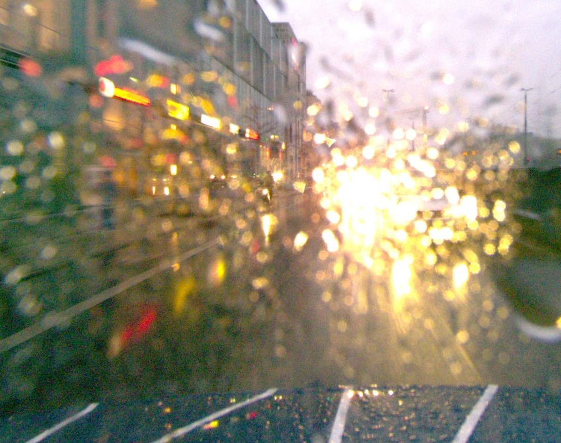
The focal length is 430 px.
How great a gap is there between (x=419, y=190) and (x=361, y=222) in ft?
14.2

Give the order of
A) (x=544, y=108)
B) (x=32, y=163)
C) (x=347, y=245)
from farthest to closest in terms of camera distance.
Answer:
(x=544, y=108) → (x=32, y=163) → (x=347, y=245)

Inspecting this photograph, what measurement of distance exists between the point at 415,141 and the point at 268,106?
119 ft

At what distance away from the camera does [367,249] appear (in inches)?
355

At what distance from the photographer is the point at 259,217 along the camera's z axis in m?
26.4

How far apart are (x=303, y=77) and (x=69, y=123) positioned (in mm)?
54756

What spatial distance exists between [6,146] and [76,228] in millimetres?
77706

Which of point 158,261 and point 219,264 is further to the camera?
point 158,261

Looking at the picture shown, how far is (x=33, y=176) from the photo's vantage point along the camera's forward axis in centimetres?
1403

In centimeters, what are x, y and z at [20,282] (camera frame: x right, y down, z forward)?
(-399, 91, 768)

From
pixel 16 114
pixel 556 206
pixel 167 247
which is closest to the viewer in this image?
pixel 556 206

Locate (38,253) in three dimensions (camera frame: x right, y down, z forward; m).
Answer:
(-4.97, 0.59, 10.15)

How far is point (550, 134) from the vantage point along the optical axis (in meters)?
22.2

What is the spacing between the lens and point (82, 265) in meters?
8.84

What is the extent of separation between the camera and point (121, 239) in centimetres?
1201

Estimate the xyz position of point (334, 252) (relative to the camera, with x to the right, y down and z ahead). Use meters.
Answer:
(1.16, 0.60, 8.55)

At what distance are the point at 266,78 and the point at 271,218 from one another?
88.9 ft

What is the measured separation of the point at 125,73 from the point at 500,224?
1588 cm

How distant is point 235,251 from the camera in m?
9.49

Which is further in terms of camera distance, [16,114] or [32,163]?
[16,114]

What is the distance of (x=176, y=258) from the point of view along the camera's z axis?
915 centimetres

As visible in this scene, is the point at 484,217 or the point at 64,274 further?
the point at 484,217

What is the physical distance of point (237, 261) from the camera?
8.43 meters
